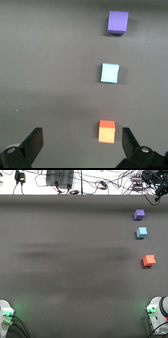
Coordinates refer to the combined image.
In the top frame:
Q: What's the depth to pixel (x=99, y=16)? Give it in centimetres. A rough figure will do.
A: 50
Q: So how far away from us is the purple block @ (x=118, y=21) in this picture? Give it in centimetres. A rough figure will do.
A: 44
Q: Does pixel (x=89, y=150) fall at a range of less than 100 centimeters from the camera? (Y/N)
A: Y
